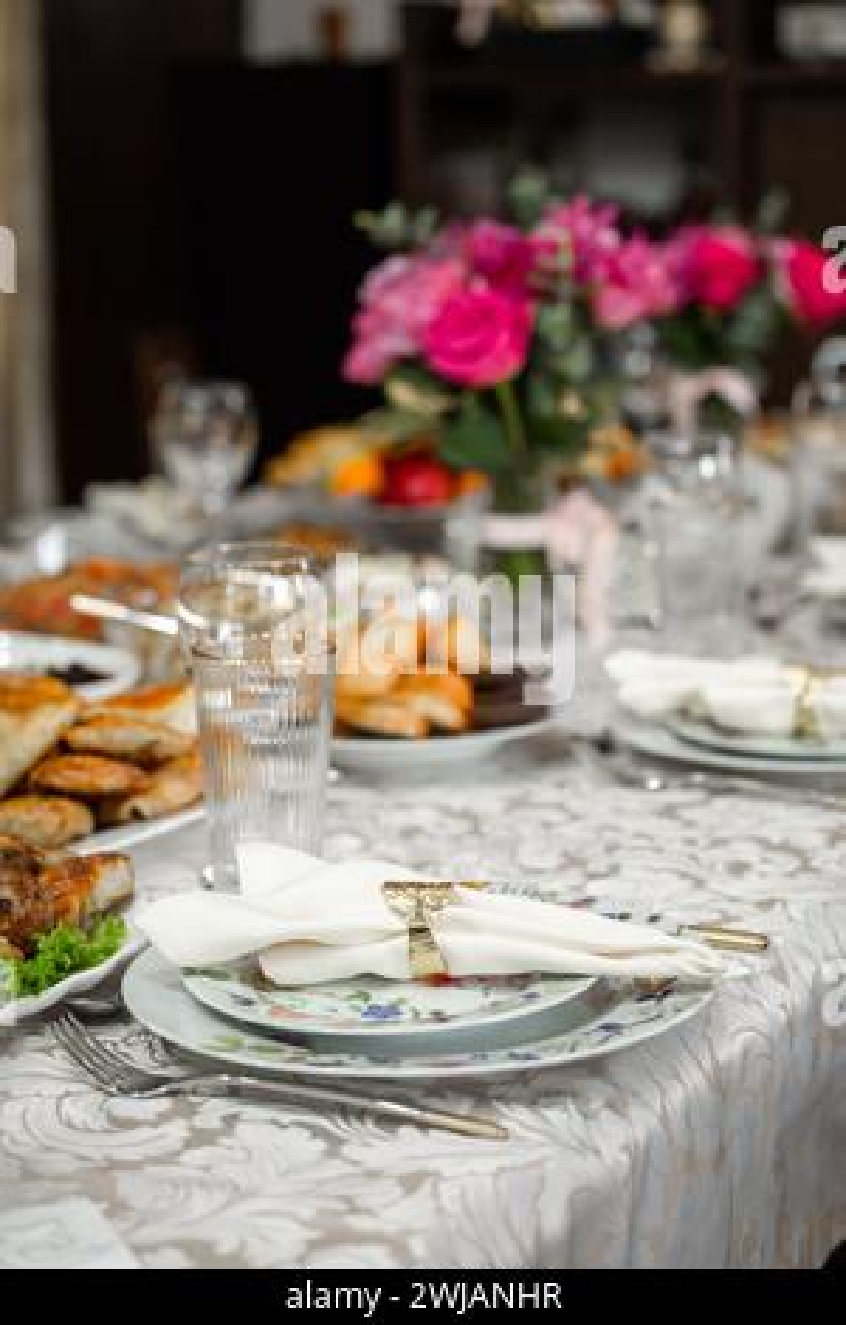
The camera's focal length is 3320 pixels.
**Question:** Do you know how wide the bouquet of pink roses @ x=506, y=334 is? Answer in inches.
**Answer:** about 9 inches

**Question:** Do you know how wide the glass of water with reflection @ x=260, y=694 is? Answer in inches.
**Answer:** about 3 inches

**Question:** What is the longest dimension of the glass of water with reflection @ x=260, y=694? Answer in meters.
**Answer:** about 0.17 meters

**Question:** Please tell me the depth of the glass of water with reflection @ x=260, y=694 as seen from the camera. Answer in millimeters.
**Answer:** about 1646 millimeters

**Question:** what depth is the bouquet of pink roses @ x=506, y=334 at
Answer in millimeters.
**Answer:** about 2299 millimeters

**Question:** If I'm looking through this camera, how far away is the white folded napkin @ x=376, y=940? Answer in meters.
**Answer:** about 1.47 meters

